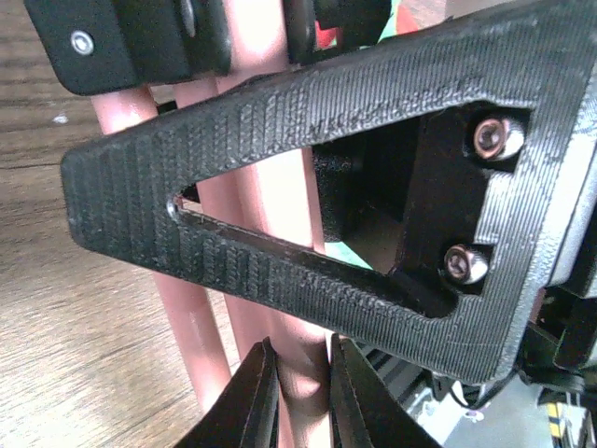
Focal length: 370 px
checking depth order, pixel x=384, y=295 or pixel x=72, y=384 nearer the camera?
pixel x=384, y=295
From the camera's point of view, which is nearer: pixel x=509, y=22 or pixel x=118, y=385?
pixel x=509, y=22
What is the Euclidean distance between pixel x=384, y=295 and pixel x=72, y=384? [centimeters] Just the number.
17.4
